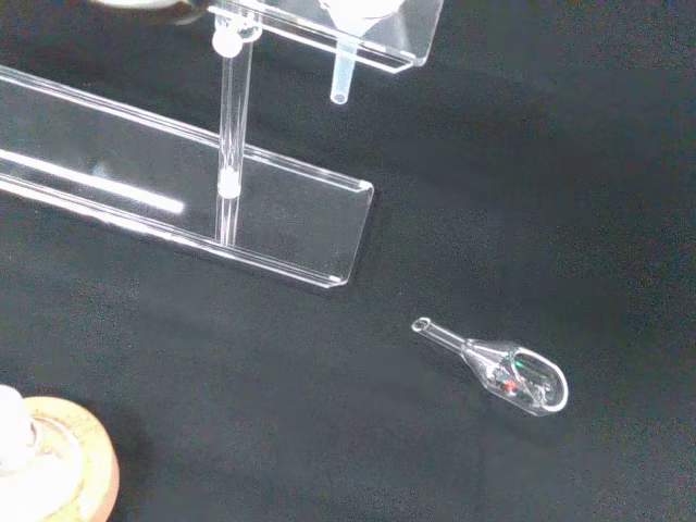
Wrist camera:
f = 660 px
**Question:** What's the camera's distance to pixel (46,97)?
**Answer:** approx. 48.8 centimeters

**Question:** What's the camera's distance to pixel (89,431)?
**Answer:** approx. 34.0 centimeters

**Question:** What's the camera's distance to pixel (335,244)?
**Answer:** approx. 46.7 centimeters

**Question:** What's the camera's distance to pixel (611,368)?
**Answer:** approx. 45.7 centimeters

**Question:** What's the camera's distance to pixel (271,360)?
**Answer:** approx. 41.1 centimeters

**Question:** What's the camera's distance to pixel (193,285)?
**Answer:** approx. 42.9 centimeters

